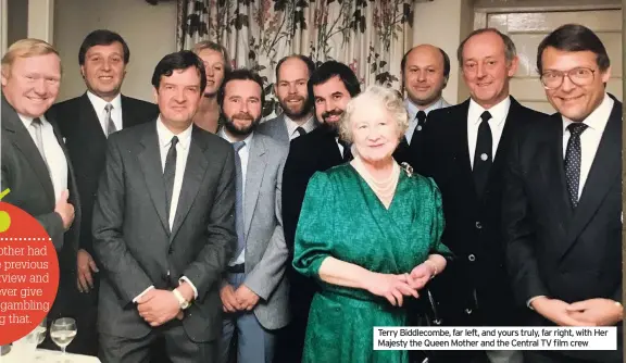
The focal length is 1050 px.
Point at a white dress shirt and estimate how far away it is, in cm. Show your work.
Position in the image: (178, 175)
Edge pixels: (159, 116), (193, 297)
Span in the image = √((193 - 159)² + (297 - 116)²) = 184 px
Actual span ≈ 57.9 cm
Distance = focal length × actual span / span in the image = 1050 × 57.9 / 184 = 330.4 cm
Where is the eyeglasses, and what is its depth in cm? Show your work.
Position in the image: (571, 74)
Edge pixels: (541, 80), (593, 75)
Span in the image = √((593 - 541)² + (80 - 75)²) = 52 px
Actual span ≈ 15.7 cm
Distance = focal length × actual span / span in the image = 1050 × 15.7 / 52 = 317.0 cm
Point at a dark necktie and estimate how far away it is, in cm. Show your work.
Position in the image: (238, 198)
Edge pixels: (236, 258), (238, 141)
Span in the image = √((238 - 236)² + (258 - 141)²) = 117 px
Actual span ≈ 37.0 cm
Distance = focal length × actual span / span in the image = 1050 × 37.0 / 117 = 332.1 cm
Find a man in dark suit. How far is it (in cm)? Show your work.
Position in the image: (89, 154)
Edge pixels: (78, 352), (104, 30)
Span in the image = √((104 - 78)² + (352 - 30)²) = 323 px
Actual span ≈ 102.6 cm
Distance = focal length × actual span / span in the image = 1050 × 102.6 / 323 = 333.5 cm
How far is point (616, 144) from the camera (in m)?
3.15
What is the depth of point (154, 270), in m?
3.29
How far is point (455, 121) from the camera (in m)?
3.25
